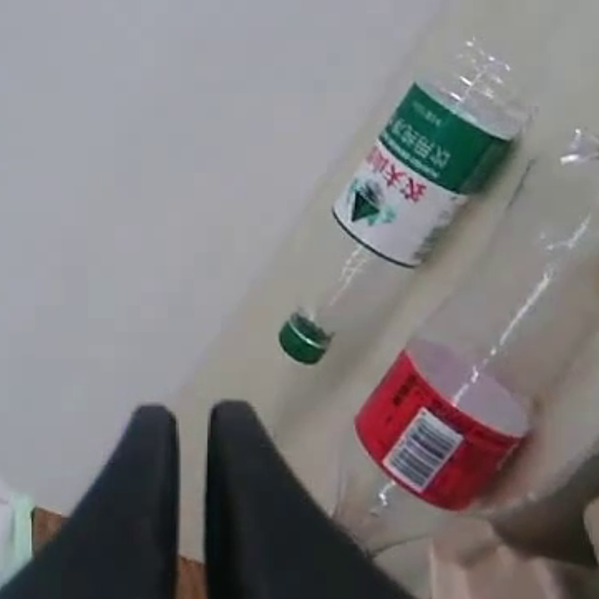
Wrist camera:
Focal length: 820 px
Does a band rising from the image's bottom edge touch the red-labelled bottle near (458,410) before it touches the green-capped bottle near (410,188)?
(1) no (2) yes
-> 2
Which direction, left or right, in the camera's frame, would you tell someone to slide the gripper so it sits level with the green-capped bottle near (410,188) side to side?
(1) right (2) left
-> 1
